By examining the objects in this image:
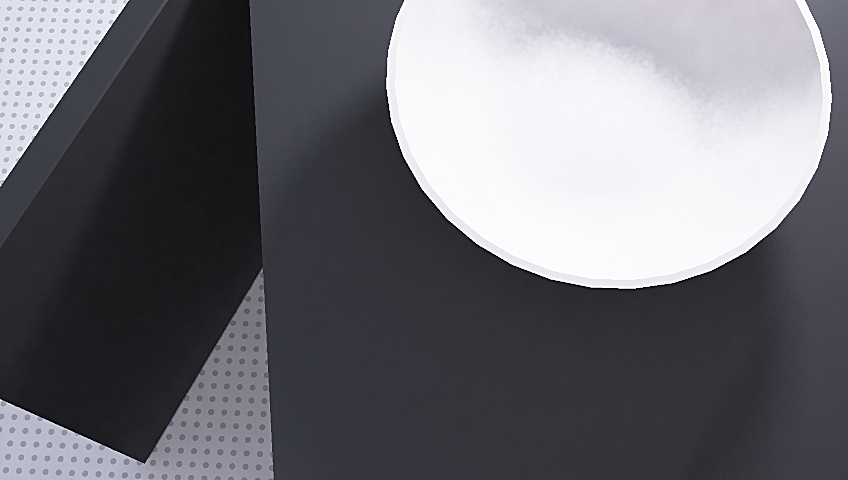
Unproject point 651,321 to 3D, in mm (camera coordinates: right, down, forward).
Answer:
(82, 29, 394)

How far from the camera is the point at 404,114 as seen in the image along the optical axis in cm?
38.2

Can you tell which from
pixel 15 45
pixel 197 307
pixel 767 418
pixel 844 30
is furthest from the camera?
pixel 15 45

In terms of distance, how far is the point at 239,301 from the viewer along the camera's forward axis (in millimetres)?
722

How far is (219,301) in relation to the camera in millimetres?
682

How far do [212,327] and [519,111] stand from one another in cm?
34.3

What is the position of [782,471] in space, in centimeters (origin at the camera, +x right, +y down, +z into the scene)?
(12.4, 8.0, 37.7)

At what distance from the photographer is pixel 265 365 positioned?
0.72 metres

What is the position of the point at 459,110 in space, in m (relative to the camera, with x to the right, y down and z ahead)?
(0.013, -0.049, 0.409)

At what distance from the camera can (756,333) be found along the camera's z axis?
0.39 m

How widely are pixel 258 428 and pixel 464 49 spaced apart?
0.37 metres

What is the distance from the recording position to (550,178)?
407 mm

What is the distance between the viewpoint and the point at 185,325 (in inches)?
25.32

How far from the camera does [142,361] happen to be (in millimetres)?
604

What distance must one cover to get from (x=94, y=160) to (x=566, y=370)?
0.21 m

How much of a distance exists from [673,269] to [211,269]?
0.34 metres

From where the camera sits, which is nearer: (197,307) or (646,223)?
(646,223)

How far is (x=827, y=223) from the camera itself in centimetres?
40.5

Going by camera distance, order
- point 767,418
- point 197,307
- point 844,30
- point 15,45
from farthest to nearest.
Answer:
point 15,45, point 197,307, point 844,30, point 767,418

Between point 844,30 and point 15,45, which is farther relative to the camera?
point 15,45

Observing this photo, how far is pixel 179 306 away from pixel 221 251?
0.04m

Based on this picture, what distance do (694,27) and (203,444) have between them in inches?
16.96
